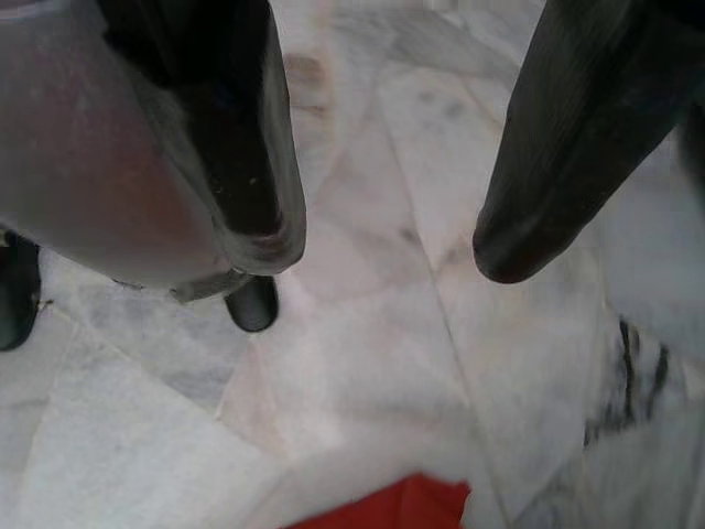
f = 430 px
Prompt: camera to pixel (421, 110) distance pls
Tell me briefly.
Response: Pixel (421, 110) has a depth from the camera of 67.7 centimetres.

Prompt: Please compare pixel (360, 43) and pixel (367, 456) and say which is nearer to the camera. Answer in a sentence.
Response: Between pixel (360, 43) and pixel (367, 456), the one more in the foreground is pixel (367, 456).

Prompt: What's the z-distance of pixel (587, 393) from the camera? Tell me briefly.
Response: The photo places pixel (587, 393) at a depth of 64.6 centimetres.

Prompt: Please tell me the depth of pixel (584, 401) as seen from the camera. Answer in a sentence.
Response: The estimated depth of pixel (584, 401) from the camera is 64.3 centimetres.

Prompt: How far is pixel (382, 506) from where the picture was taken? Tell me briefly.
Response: Along the camera's viewing axis, pixel (382, 506) is 53.3 centimetres out.

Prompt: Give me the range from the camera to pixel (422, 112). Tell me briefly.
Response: In camera coordinates, pixel (422, 112) has a depth of 67.6 centimetres.

